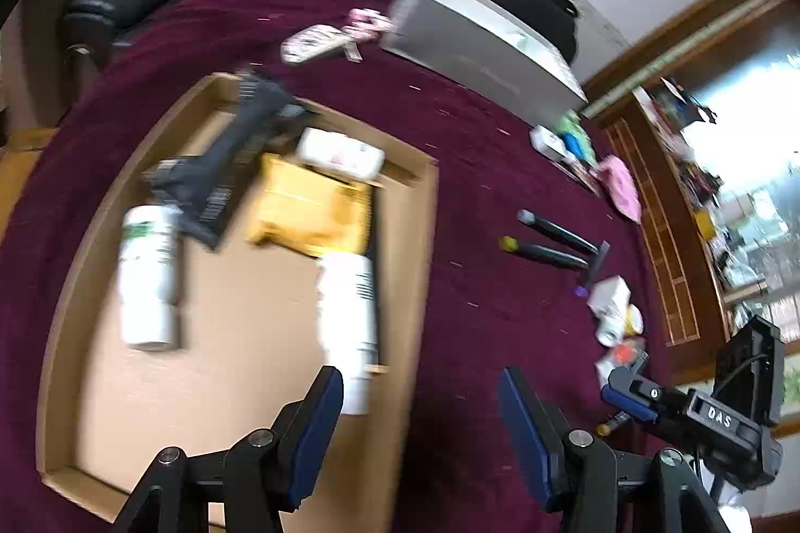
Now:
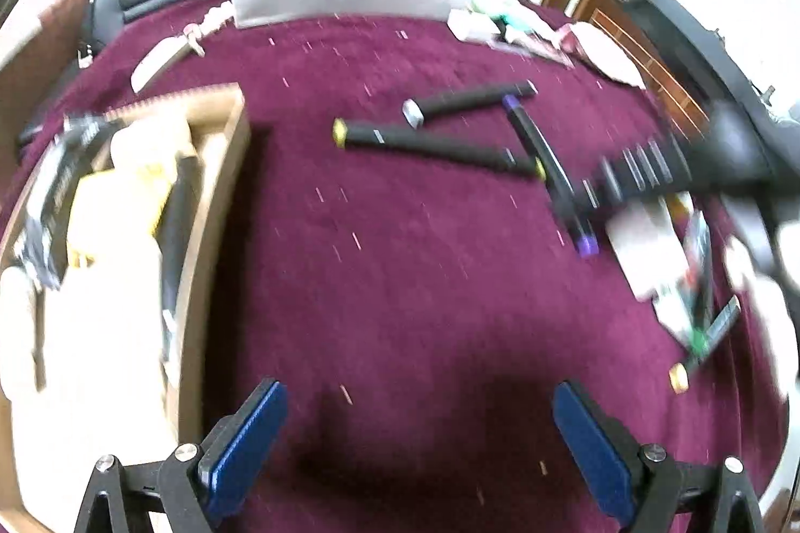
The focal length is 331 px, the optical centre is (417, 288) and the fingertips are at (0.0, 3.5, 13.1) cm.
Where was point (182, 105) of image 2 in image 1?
[380, 140]
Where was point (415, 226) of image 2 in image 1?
[512, 307]
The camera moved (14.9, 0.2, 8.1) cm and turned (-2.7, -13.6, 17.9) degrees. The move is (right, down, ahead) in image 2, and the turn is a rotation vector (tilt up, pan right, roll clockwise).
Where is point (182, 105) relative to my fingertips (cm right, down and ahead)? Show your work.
In image 1: (380, 140)
Lens distortion: too large to triangulate
Depth by eye ≈ 15.5 cm
Right of the camera ≈ -16.0 cm
Down from the camera ≈ -12.4 cm
Offset = (right, down, depth) − fingertips = (-16.0, -12.4, 15.5) − (0.0, 3.5, 13.1) = (-16.0, -15.9, 2.4) cm
Between the fingers? no
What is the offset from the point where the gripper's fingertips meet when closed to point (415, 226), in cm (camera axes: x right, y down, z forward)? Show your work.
In image 1: (512, 307)
Lens distortion: small
Corrected for the turn = (512, 307) rotated by (2.7, 13.6, -17.9) degrees = (603, 246)
Shift in x = 603 − 415 = 188 px
Pixels from centre = 603 − 417 = 186 px
Depth = (focal length × move right − pixels from centre × move ahead) ÷ shift = (331 × 14.9 − 186 × 8.1) ÷ 188 = (4931.9 − 1506.6) ÷ 188 = 3425.3 ÷ 188 = 18.2 cm
Right of the camera = (x − centre x) × depth ÷ focal length = (415 − 417) × 18.2 ÷ 331 = -0.1 cm
Down from the camera = (y − centre y) × depth ÷ focal length = (226 − 288) × 18.2 ÷ 331 = -3.4 cm
Offset = (right, down, depth) − fingertips = (-0.1, -3.4, 18.2) − (0.0, 3.5, 13.1) = (-0.1, -6.9, 5.1) cm
Between the fingers? no
